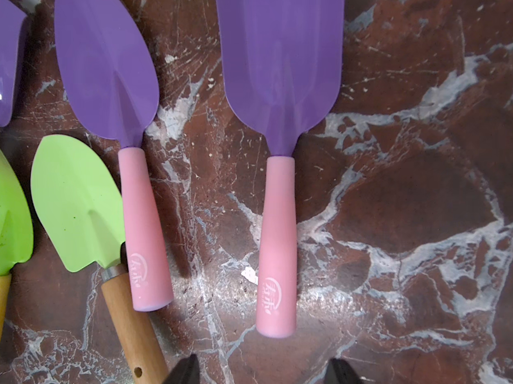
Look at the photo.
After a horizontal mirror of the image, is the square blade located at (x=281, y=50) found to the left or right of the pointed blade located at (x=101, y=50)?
Left
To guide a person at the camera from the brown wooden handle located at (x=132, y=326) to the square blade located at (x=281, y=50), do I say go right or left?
Right
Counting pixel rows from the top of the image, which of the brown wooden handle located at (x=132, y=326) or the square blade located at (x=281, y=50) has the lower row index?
The square blade
